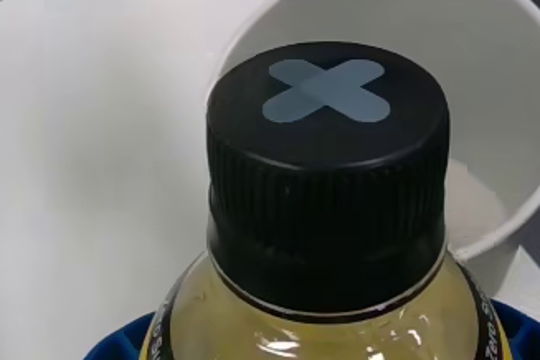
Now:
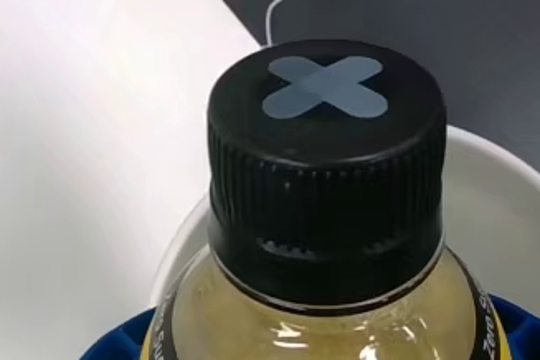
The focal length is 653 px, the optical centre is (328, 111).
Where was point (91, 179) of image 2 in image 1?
[176, 95]
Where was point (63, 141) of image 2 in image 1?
[157, 67]
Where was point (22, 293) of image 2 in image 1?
[109, 177]
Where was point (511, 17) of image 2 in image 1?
out of view
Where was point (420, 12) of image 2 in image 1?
hidden
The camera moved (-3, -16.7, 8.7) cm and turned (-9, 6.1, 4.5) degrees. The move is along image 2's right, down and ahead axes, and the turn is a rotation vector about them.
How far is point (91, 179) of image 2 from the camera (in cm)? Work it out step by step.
In image 1: (176, 95)
Lens distortion: small
With the camera's turn undone = (176, 95) rotated by (9, -6.1, -4.5) degrees = (93, 4)
Parallax in y = 4 - 179 = -175 px
Pixels from centre = 4 - 111 = -107 px
Depth = (focal length * move down - pixels from centre * move ahead) / parallax = (653 * (-16.7) - (-107) * 8.7) / (-175) = (-10905.1 - (-930.9)) / (-175) = -9974.2 / (-175) = 57.0 cm
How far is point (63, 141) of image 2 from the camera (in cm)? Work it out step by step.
In image 1: (157, 67)
Lens distortion: small
With the camera's turn undone = (157, 67) rotated by (9, -6.1, -4.5) degrees = (68, -24)
Parallax in y = -24 - 141 = -165 px
Pixels from centre = -24 - 111 = -135 px
Depth = (focal length * move down - pixels from centre * move ahead) / parallax = (653 * (-16.7) - (-135) * 8.7) / (-165) = (-10905.1 - (-1174.5)) / (-165) = -9730.6 / (-165) = 59.0 cm
